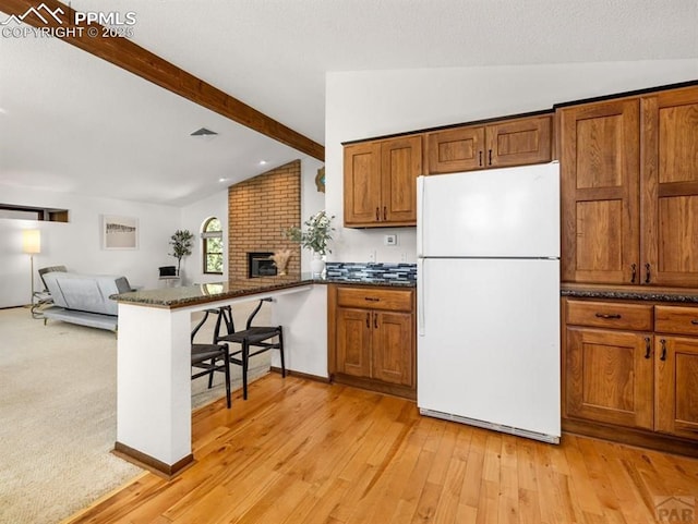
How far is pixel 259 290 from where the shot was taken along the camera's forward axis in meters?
2.31

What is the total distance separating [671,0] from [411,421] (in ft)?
9.31

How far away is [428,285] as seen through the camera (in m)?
2.33

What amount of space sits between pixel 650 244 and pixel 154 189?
834 cm

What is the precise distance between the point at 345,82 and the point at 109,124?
349 cm

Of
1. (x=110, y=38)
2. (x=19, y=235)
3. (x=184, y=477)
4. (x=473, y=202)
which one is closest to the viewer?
(x=184, y=477)

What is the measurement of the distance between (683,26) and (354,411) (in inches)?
125

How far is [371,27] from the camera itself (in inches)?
95.5

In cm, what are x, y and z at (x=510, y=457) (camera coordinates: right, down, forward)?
(90, 109, 191)

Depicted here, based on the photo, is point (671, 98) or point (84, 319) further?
point (84, 319)

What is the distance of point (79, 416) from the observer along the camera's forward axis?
2.36 m

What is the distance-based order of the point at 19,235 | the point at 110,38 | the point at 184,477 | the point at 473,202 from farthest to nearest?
the point at 19,235, the point at 110,38, the point at 473,202, the point at 184,477

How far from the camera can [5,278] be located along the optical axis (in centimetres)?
636

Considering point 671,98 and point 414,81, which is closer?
point 671,98

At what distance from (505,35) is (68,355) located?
5.00 meters

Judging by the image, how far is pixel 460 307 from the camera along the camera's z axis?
2.23m

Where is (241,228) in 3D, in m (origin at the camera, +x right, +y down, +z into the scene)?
(-2.60, -0.82, 8.28)

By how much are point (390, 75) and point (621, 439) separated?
323cm

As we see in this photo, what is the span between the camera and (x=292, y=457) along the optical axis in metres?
1.91

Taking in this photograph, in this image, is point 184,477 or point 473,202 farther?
point 473,202

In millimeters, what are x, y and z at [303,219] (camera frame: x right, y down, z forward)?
(-999, -939, 7562)

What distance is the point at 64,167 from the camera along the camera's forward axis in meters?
5.79

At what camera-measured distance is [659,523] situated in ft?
4.71
